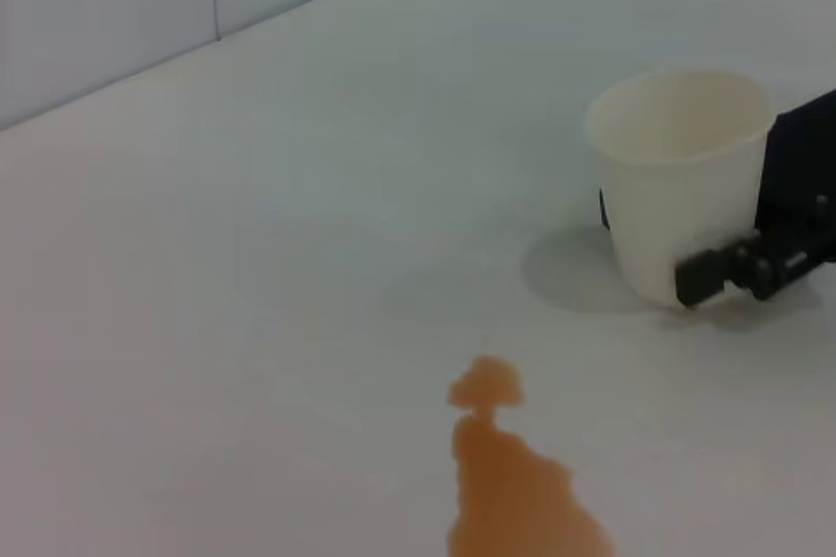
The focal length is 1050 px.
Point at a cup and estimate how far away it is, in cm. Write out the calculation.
Pixel: (680, 178)
Edges: (603, 204), (760, 168)
Span in pixels = √((760 − 603)² + (204 − 168)²) = 161 px
True span ≈ 6.4 cm
Distance = focal length × true span ÷ span in pixels = 1050 × 6.4 ÷ 161 = 41.7 cm
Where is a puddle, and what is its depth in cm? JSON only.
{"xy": [516, 506], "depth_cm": 32.9}
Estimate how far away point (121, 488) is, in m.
0.324
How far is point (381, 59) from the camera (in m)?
0.658
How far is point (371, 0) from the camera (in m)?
0.762
